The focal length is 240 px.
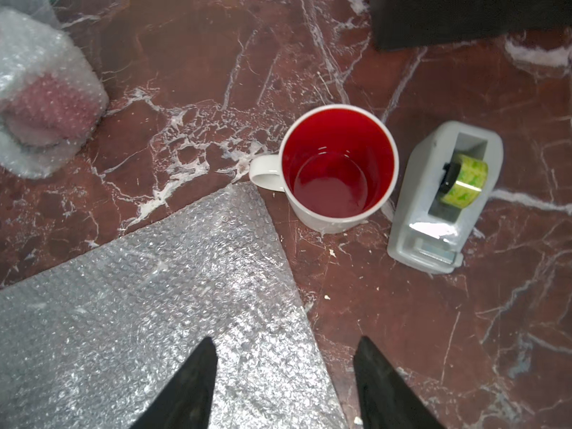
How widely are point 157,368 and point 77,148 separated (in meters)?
0.253

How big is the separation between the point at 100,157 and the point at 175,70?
0.448ft

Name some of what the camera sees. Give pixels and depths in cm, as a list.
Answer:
- mug (340, 163): 24.9 cm
- tape dispenser (440, 200): 20.3 cm

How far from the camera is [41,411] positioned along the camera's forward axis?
0.248 metres

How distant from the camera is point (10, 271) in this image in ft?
0.916

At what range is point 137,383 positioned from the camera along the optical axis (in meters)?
0.243

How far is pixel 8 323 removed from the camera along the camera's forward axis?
268 millimetres

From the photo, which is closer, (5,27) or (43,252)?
(5,27)

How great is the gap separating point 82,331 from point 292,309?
0.228m

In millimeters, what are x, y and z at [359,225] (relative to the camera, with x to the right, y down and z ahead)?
(74, 10, 246)

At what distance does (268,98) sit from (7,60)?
234 mm

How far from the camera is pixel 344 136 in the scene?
215 mm

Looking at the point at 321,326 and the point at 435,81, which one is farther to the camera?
the point at 435,81

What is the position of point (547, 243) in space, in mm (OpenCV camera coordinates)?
(242, 25, 225)

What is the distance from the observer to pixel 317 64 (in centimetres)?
28.0

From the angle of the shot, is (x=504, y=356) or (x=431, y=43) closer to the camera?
(x=504, y=356)

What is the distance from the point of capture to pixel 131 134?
0.292 meters

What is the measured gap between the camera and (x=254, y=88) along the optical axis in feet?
0.933
